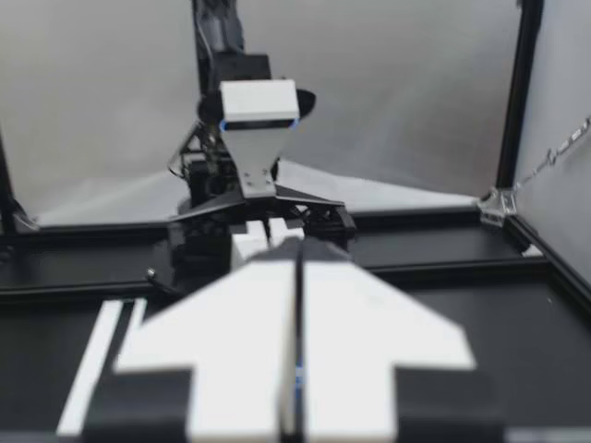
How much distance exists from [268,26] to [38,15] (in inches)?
12.55

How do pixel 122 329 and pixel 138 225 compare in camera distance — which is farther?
pixel 138 225

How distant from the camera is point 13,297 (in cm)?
67.1

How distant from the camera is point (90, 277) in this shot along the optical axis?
2.382 ft

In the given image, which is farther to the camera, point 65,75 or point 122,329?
point 65,75

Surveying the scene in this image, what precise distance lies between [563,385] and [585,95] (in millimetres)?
357

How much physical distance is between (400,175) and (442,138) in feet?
0.30

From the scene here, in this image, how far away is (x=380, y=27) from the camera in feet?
2.89

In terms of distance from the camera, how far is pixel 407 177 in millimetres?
997

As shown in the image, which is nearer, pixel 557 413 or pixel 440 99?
pixel 557 413

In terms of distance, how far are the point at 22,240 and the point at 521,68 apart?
2.455ft

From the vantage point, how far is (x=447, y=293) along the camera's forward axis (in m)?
0.70

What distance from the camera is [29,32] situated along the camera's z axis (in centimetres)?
79.5

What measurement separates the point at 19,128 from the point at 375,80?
1.760ft

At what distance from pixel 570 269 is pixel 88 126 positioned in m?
0.69

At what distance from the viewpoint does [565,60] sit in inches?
29.58

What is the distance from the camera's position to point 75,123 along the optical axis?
858 mm

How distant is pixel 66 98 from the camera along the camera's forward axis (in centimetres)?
84.0

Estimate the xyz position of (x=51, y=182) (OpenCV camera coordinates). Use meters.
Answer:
(-0.367, -0.073, 0.893)

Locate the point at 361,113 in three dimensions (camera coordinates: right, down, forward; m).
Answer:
(0.111, -0.189, 0.947)

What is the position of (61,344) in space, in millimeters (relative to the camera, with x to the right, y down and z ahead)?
(-238, 118, 604)
